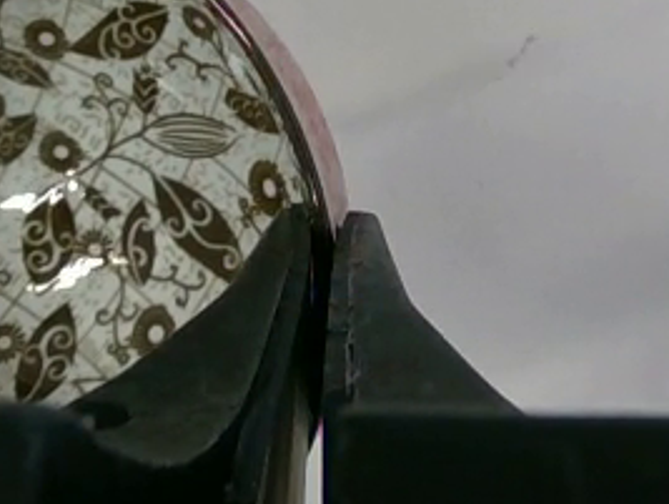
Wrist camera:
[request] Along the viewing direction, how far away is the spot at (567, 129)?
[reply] about 0.420m
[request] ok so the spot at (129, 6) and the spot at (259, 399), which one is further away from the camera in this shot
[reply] the spot at (129, 6)
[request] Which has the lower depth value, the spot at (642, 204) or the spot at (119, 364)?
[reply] the spot at (119, 364)
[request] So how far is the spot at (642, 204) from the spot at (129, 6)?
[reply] about 0.302m
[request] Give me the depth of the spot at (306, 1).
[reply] about 0.410m
